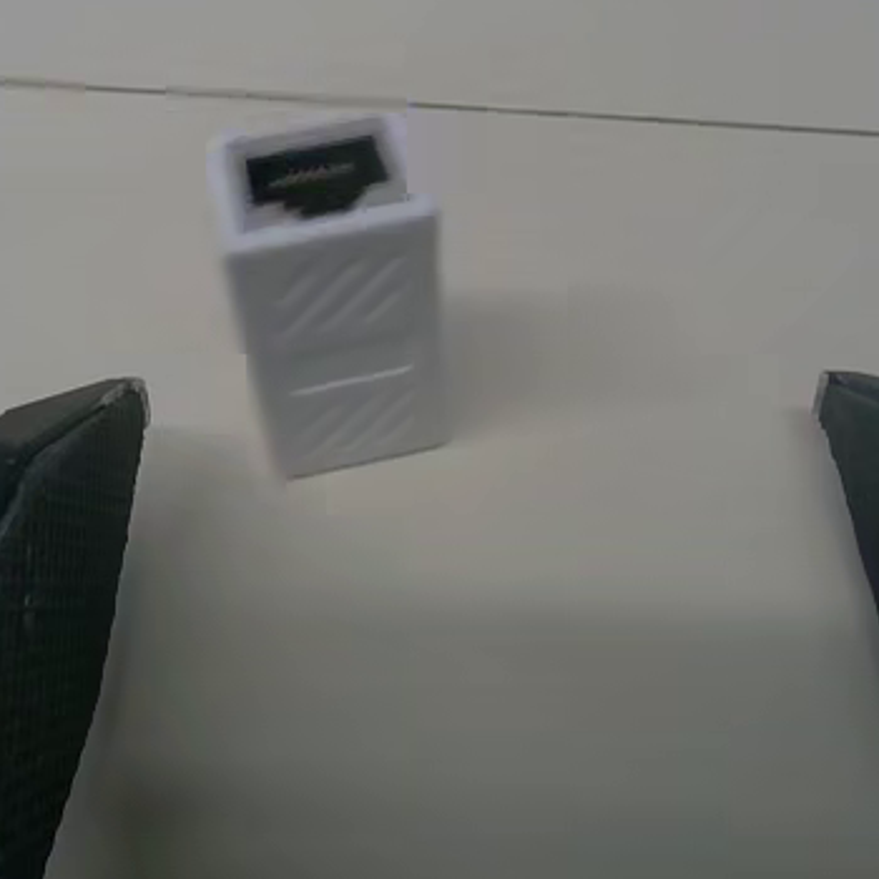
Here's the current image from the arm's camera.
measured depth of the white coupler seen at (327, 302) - 0.097 m.
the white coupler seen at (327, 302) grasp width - 0.020 m.
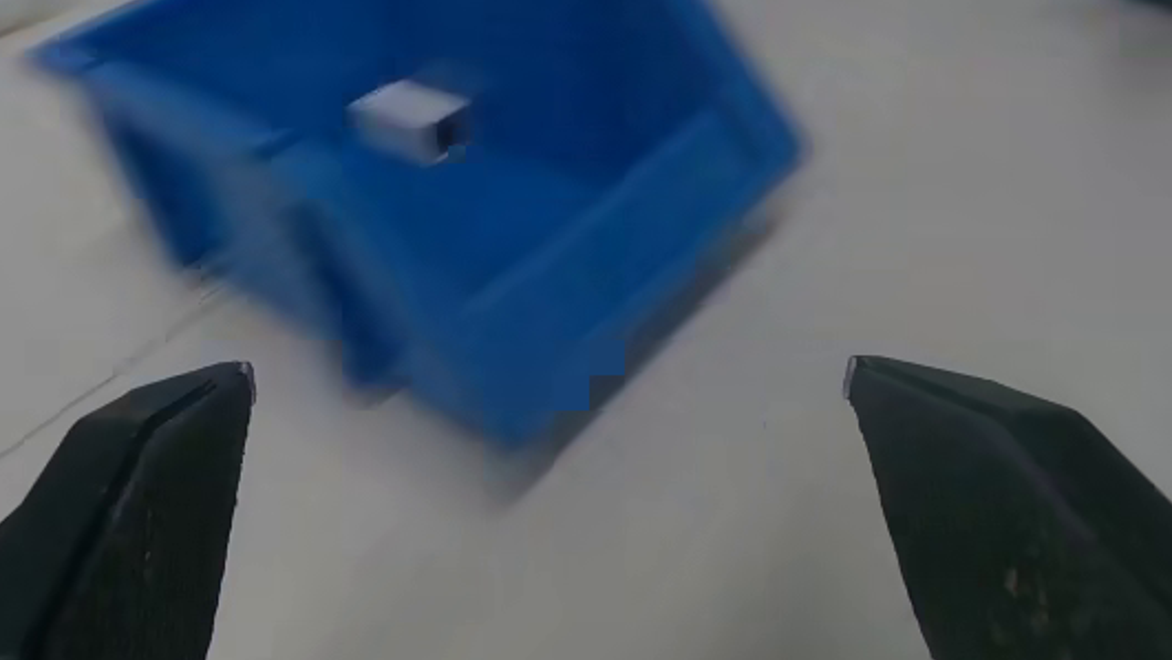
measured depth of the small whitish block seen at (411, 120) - 0.301 m.
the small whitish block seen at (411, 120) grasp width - 0.028 m.
